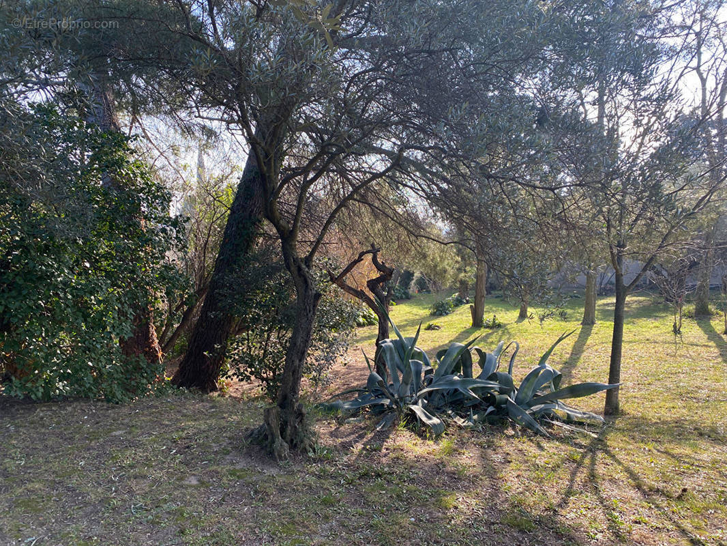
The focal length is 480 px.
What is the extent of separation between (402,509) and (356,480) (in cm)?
50

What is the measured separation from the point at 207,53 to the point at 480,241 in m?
3.04

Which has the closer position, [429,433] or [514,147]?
[514,147]

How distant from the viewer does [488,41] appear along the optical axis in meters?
4.22

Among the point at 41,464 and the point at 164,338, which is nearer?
the point at 41,464

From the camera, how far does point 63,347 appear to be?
15.2 ft

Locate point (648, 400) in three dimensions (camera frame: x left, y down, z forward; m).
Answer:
(-4.11, 1.83, 6.88)

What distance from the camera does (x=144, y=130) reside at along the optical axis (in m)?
7.52

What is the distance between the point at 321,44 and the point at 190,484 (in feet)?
10.8

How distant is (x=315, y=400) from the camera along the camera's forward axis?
682 centimetres

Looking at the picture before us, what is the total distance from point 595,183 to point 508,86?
1.23 meters

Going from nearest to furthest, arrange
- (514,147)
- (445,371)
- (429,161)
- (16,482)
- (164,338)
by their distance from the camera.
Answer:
(16,482), (514,147), (429,161), (445,371), (164,338)

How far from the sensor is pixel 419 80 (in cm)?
444

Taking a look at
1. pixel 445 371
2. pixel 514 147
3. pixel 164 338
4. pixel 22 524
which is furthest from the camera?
pixel 164 338

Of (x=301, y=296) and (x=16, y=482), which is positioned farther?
(x=301, y=296)

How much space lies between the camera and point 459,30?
14.3 feet

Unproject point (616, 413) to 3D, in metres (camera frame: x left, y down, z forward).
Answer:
(-3.25, 1.80, 6.14)

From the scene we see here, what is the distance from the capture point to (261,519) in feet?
9.32

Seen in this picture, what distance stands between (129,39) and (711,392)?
29.1 ft

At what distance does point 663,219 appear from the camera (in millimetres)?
4363

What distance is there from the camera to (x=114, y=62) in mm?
4707

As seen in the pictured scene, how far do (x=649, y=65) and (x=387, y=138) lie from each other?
2.47m

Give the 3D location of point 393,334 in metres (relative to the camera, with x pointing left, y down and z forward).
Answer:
(-0.92, 1.90, 14.84)
